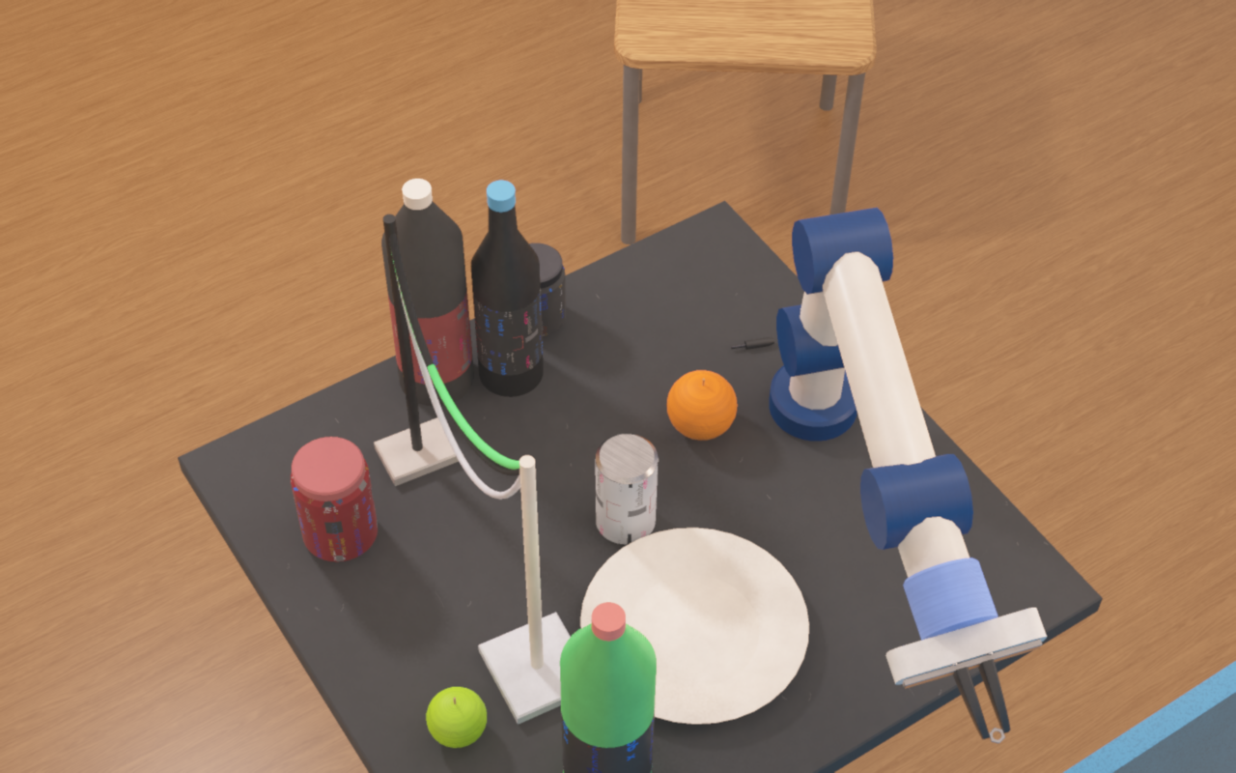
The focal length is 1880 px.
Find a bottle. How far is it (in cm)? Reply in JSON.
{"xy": [434, 291], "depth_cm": 202.6}
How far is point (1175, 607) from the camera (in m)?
2.996
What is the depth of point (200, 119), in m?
3.687
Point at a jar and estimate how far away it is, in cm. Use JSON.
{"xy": [334, 499], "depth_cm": 195.2}
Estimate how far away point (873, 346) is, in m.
1.850
